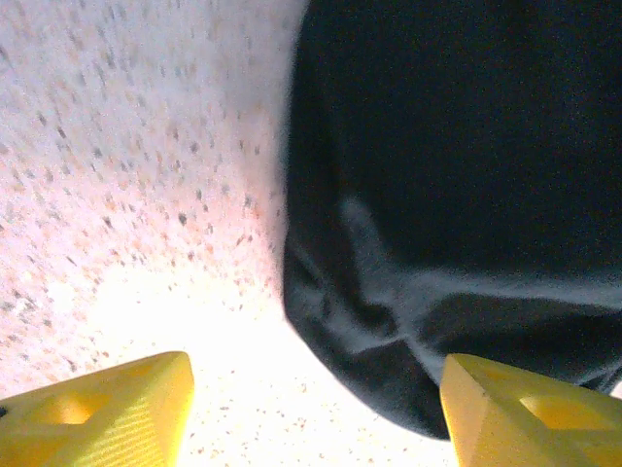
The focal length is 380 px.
<question>How much distance separates the camera from the surface at [323, 384], in m? No need to be exact.</question>
<answer>approximately 0.19 meters</answer>
<question>What's the range from the camera to the surface at [185, 449], in m? No need to be exact.</question>
<answer>approximately 0.18 meters</answer>
<question>dist the surface at [64, 338] to the surface at [273, 443], in m? No need to be exact.</question>
<answer>approximately 0.11 meters</answer>
<question>Tell me the distance from the viewpoint to the surface at [64, 338]. (Unit: m) No need to be exact.</question>
<answer>approximately 0.15 meters</answer>
<question>Estimate the distance from the camera to the surface at [570, 41]. (Unit: m) No need to be exact.</question>
<answer>approximately 0.14 meters</answer>
<question>Camera-to-surface at [501, 231] range, in m? No need to be exact.</question>
<answer>approximately 0.14 meters</answer>
